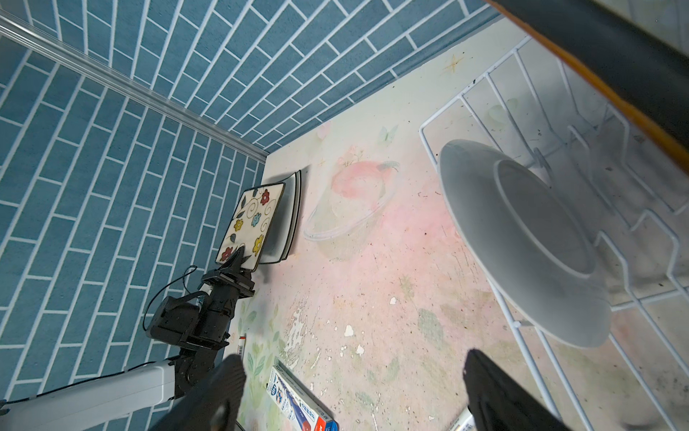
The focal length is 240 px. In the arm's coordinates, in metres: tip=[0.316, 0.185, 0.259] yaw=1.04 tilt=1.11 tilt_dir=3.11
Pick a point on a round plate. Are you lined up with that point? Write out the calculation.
Round plate: at (525, 238)
Spot straight below the gripper: (509, 351)
Gap right in the picture ≈ 0.056 m
Gap up in the picture ≈ 0.068 m
Picture right, in the arm's axes = (cos(yaw), sin(yaw)) = (cos(1.04), sin(1.04)) = (0.506, 0.862)
Picture up, in the arm's axes = (-sin(yaw), cos(yaw)) = (-0.862, 0.506)
Move = gap right × picture right + gap up × picture up = 0.056 × (0.506, 0.862) + 0.068 × (-0.862, 0.506) = (-0.030, 0.083) m
Target = tip + move = (0.316, 0.185) + (-0.030, 0.083) = (0.286, 0.268) m
Distance to move = √((-0.030)² + 0.083²) = 0.088 m
Lined up (within 0.02 m)? 0.088 ≥ 0.02, so no
